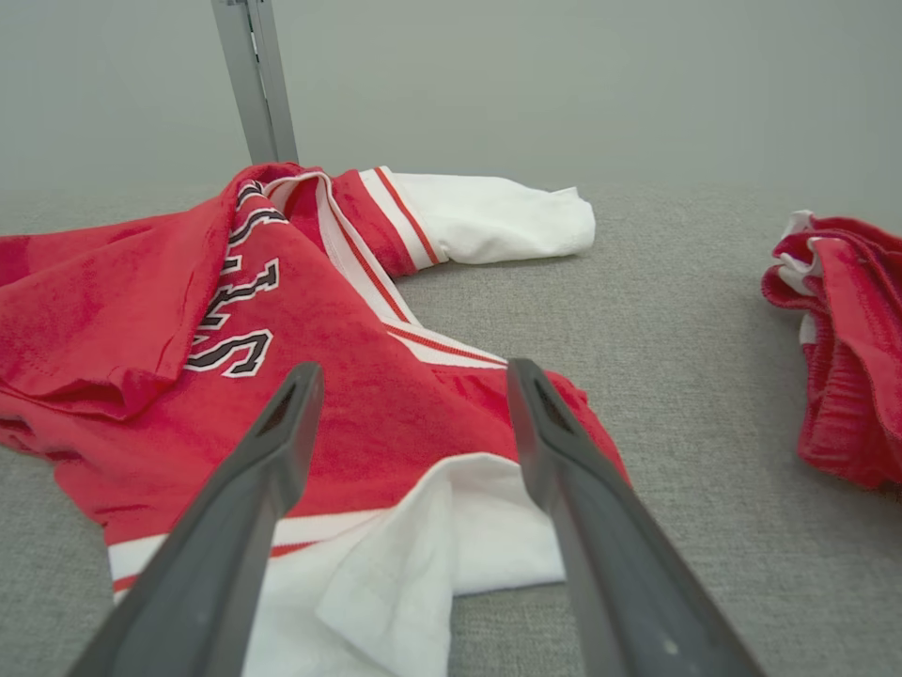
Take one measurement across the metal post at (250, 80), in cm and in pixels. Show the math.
True span: about 7.4 cm
Edges: (231, 84), (283, 75)
Span in pixels = sqrt((283 - 231)^2 + (84 - 75)^2) = 53 px
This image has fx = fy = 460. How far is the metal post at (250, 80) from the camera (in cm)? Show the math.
Distance = focal length * true span / span in pixels = 460 * 7.4 / 53 = 64.2 cm
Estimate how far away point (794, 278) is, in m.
0.205
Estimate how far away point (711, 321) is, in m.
0.228
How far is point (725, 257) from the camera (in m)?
0.272
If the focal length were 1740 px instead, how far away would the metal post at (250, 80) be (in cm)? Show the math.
Distance = focal length * true span / span in pixels = 1740 * 7.4 / 53 = 242.9 cm
